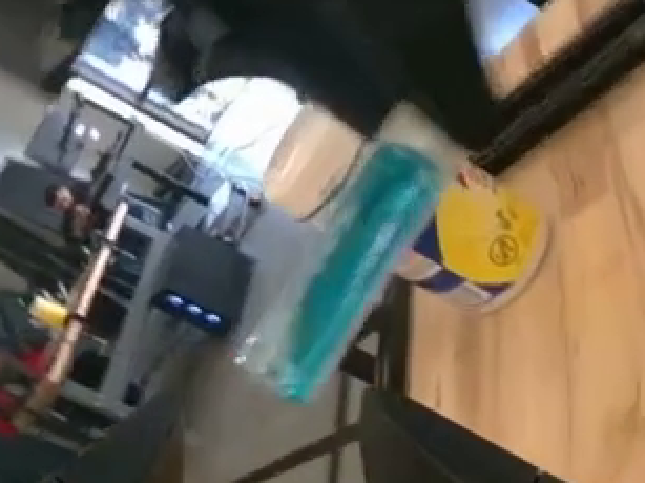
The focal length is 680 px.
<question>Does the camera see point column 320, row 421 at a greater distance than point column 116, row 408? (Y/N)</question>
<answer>N</answer>
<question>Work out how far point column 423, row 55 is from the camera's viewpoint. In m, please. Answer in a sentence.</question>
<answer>The camera is separated from point column 423, row 55 by 0.17 m.</answer>
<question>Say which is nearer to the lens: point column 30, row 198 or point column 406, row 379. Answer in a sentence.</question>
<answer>In the comparison between point column 30, row 198 and point column 406, row 379, the closer to the camera is point column 406, row 379.</answer>
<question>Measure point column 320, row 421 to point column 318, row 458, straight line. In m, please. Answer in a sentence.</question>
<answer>The real-world distance between point column 320, row 421 and point column 318, row 458 is approximately 0.15 m.</answer>
